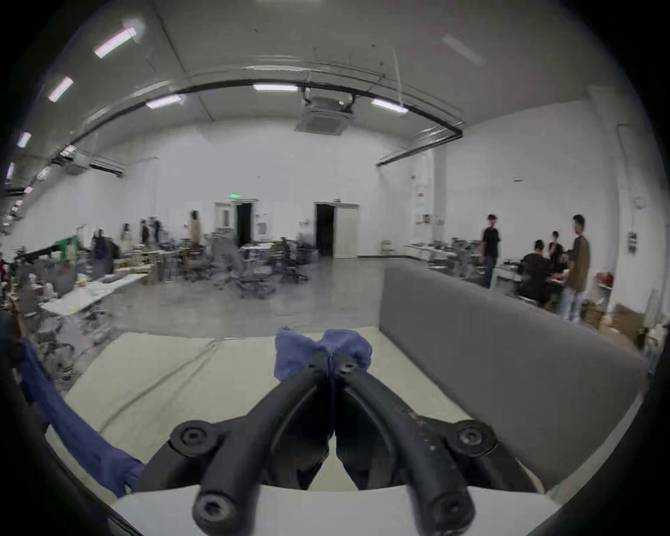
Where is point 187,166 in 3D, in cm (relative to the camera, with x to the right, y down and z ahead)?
(-544.4, -375.1, 531.9)

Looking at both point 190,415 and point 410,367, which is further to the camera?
point 410,367

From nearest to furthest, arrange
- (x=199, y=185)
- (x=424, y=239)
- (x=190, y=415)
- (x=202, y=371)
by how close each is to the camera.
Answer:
1. (x=190, y=415)
2. (x=202, y=371)
3. (x=199, y=185)
4. (x=424, y=239)

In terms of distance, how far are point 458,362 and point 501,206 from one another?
6436mm

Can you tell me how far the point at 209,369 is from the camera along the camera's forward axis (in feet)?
2.695

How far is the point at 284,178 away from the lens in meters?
6.164

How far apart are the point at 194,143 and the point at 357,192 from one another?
6524 millimetres

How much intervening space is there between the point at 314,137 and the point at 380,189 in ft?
10.026

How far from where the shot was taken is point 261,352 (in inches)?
41.17

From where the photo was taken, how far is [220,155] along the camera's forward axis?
5517mm

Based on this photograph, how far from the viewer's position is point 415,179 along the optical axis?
22.239 ft

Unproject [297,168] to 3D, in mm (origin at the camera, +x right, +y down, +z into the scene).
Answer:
(-1287, -3424, 6154)

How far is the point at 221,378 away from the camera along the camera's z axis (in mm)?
778

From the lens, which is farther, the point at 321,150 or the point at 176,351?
the point at 321,150

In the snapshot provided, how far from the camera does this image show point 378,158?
643.3 centimetres

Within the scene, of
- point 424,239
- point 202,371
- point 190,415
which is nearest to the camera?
point 190,415

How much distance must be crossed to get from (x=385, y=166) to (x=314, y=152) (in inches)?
103.93

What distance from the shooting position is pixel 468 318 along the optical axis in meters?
0.724

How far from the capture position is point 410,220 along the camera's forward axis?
7.081 metres

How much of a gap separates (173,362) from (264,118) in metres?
7.753

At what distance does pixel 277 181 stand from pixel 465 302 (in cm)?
672.3

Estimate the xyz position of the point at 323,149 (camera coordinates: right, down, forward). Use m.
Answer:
(-0.413, -4.161, 6.132)
